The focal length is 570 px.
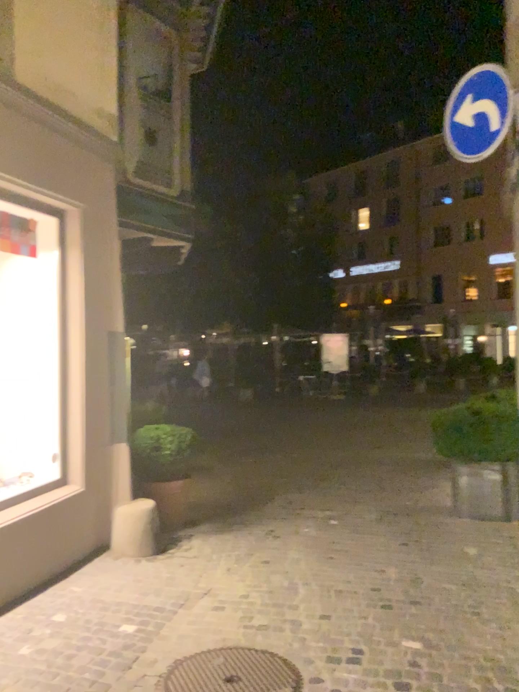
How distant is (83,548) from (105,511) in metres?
0.40

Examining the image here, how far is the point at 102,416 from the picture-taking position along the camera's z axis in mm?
4863

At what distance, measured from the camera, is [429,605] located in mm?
3697

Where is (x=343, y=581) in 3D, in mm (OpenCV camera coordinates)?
(614, 1756, 4121)

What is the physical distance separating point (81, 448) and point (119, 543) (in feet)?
2.74

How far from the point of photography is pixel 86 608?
3.71 meters

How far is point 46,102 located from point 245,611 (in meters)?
3.72

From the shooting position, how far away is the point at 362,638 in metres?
3.27

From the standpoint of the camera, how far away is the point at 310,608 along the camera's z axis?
3701mm

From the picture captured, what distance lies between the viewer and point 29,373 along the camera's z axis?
15.5 feet

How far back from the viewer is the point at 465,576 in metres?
4.13

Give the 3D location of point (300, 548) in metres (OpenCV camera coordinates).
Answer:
(0.35, 1.77, 4.79)

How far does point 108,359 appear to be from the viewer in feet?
16.2

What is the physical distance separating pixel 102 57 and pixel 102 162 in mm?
888

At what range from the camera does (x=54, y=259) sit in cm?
468

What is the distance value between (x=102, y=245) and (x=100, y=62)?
1500mm

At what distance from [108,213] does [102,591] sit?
294 cm

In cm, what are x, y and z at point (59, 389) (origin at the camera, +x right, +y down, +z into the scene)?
(-164, 42, 470)
